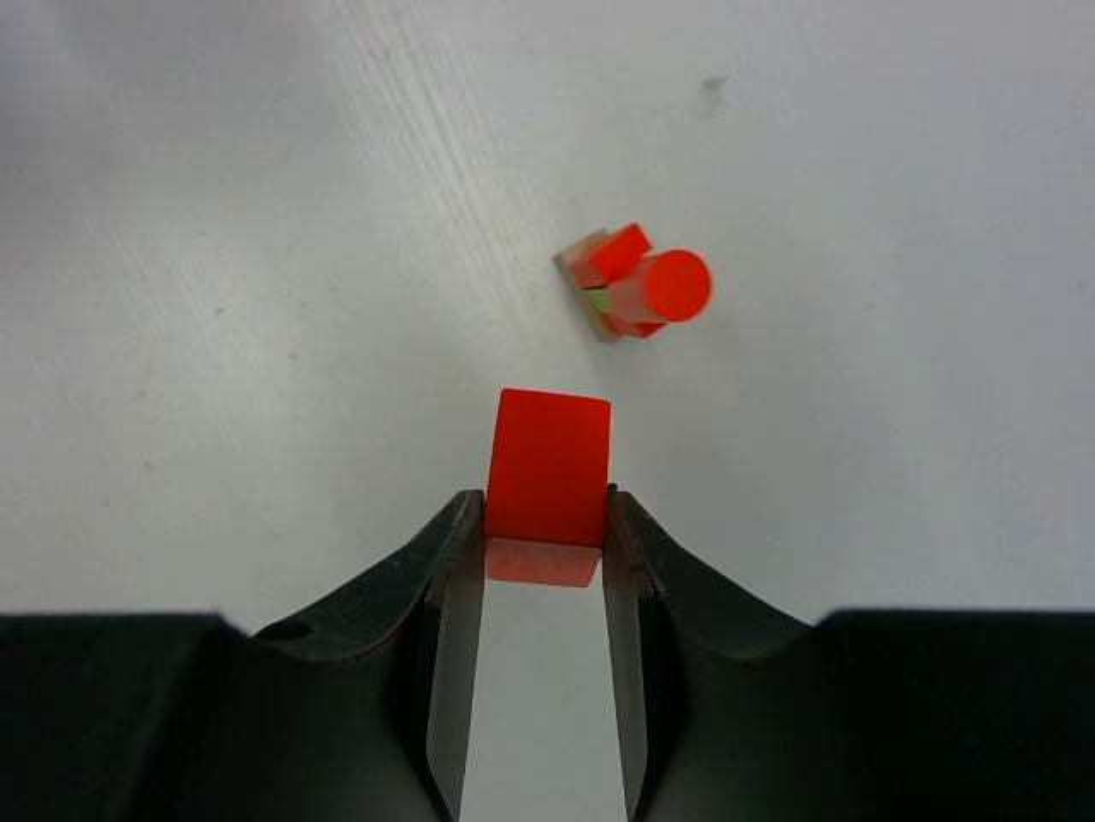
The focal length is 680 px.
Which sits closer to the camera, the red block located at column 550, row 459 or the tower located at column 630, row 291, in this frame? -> the red block
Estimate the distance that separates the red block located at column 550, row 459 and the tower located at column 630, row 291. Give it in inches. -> 4.6 inches
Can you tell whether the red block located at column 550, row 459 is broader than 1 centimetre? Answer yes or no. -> yes
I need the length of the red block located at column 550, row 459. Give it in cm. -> 4.5 centimetres
